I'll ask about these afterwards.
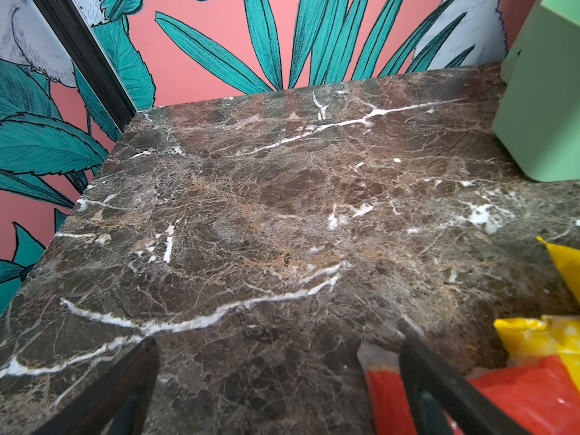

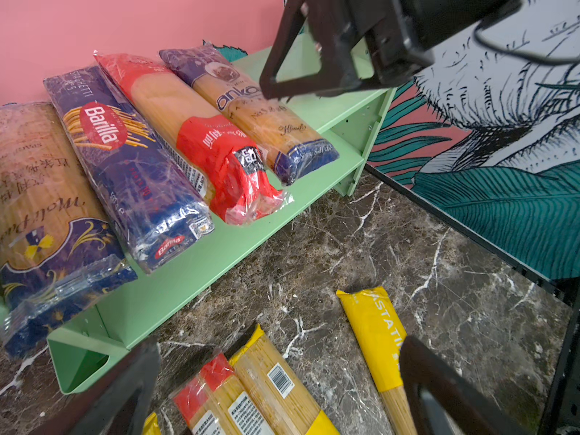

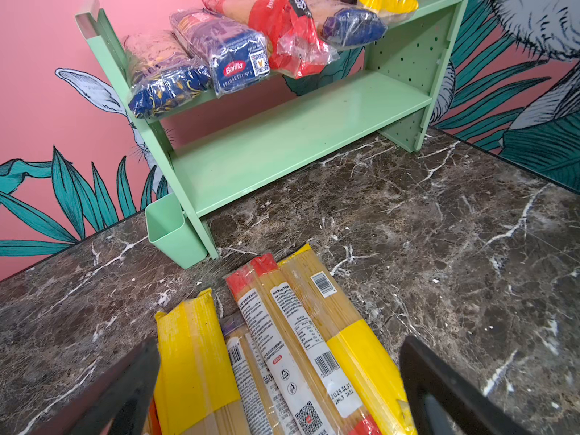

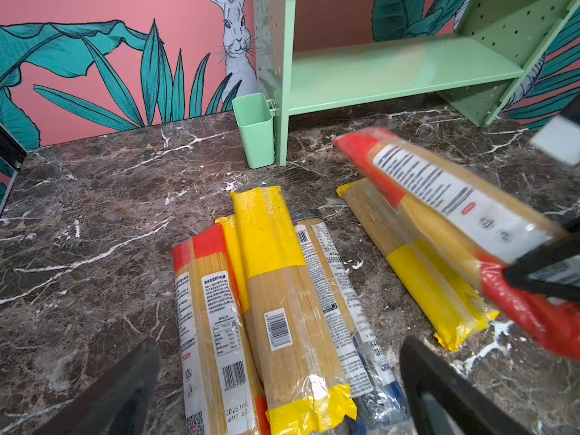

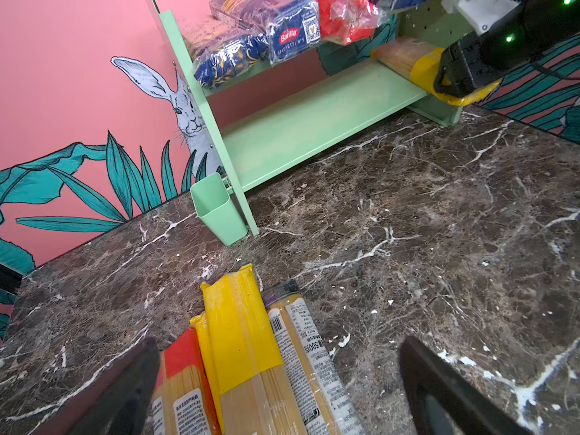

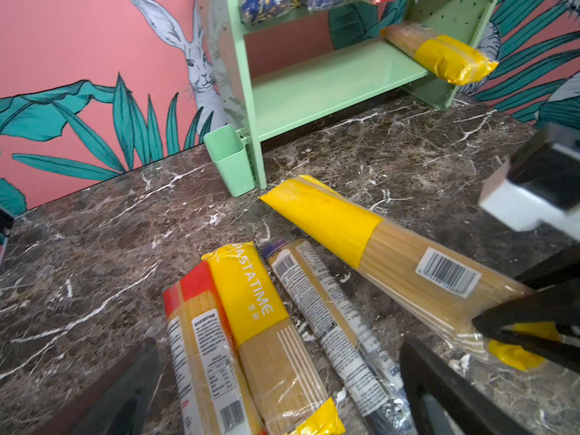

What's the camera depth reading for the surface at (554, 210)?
135 mm.
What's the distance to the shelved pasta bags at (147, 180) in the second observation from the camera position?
186 mm.
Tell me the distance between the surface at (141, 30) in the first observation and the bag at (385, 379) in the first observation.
464 mm.
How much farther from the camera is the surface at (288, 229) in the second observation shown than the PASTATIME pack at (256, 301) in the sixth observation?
205 mm.
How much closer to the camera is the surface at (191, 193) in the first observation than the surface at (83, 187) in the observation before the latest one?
266 mm.
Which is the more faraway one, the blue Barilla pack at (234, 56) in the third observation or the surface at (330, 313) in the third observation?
The surface at (330, 313) in the third observation.
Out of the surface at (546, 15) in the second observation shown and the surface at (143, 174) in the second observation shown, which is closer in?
The surface at (143, 174) in the second observation shown.
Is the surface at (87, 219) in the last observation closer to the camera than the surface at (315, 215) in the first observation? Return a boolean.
False
